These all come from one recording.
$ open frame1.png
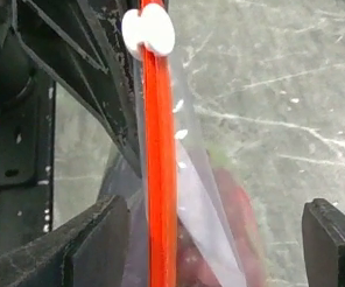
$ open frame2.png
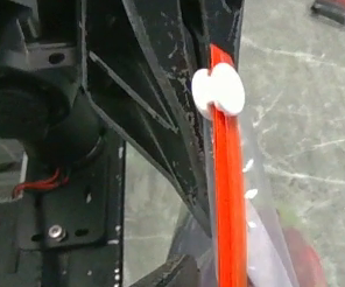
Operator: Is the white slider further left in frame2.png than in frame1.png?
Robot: No
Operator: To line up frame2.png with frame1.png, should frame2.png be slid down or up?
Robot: Up
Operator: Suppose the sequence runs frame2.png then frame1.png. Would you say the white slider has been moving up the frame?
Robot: Yes
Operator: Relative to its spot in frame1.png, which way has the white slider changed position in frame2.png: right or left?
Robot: Right
